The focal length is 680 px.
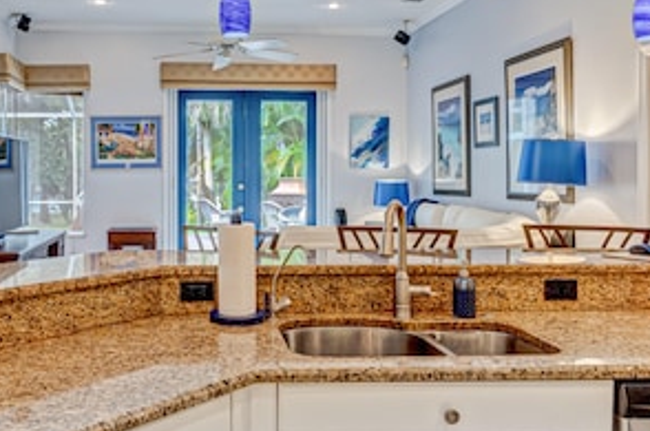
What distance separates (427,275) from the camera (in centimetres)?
237

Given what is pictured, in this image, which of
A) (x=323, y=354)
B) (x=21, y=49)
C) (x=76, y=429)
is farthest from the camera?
(x=21, y=49)

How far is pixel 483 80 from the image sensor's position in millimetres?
5812

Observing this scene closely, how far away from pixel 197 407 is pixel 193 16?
576 centimetres

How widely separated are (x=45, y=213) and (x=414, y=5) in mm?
4287

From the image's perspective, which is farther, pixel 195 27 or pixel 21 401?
pixel 195 27

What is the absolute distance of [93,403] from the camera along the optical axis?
1.37 meters

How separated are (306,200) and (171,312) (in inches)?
212

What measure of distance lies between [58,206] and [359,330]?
5.53m

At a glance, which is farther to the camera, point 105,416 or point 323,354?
point 323,354

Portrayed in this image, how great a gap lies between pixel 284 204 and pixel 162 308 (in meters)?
5.29

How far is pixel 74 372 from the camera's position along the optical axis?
1.57 m

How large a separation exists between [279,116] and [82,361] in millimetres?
5953

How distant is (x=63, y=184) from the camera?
6865mm

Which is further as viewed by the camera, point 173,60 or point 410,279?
point 173,60

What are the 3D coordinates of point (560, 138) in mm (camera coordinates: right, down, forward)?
(1480, -515, 4632)

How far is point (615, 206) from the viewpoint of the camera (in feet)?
13.8

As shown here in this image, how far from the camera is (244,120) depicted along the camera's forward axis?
7314 millimetres

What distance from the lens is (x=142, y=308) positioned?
2.15 meters

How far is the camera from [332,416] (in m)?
1.69

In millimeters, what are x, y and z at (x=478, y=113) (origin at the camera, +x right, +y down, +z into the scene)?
(1253, -873, 5931)

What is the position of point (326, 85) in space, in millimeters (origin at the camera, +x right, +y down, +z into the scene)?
(-21, -1413, 7292)

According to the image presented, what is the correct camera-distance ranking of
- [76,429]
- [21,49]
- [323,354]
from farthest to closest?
[21,49], [323,354], [76,429]
